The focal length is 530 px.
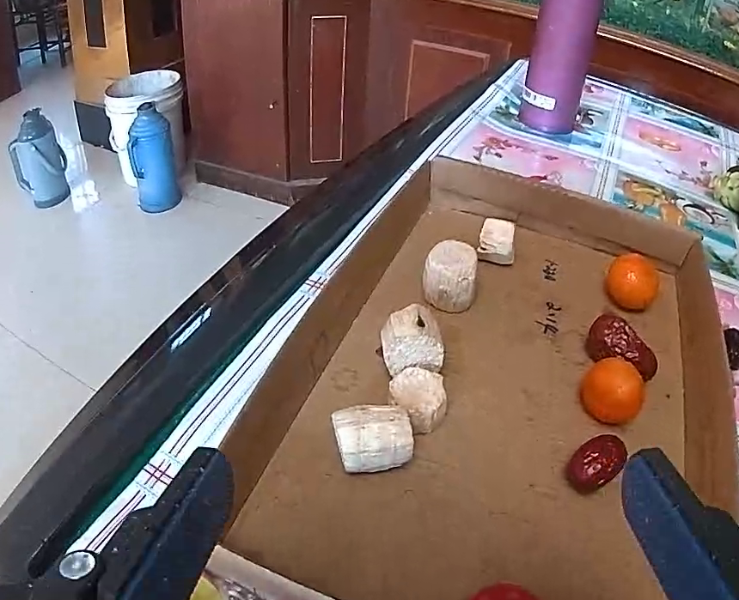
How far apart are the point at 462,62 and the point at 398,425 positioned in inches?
53.66

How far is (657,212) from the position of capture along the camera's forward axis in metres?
0.412

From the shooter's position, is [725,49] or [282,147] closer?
[725,49]

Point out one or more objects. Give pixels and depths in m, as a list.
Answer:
- purple flask [563,27]: 0.445 m
- shallow cardboard tray [711,345]: 0.251 m

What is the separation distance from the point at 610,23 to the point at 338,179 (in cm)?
115.2

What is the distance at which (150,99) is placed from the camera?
5.257 ft

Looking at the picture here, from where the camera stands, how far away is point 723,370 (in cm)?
22.9

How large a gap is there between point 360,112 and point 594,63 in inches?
28.87

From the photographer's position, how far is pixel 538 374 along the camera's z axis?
26.8 centimetres

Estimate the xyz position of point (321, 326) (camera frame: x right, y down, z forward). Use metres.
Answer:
(-0.024, 0.013, 0.262)

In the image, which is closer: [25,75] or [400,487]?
[400,487]

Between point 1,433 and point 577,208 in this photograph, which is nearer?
point 577,208

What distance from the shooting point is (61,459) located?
0.718ft

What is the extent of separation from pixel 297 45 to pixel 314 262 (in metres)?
1.289

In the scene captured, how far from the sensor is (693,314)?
29.0 centimetres

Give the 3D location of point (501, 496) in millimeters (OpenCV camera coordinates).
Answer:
(57, 87, 216)

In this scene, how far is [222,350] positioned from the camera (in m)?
0.281

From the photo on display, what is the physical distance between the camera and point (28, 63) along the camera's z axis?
3.324 meters
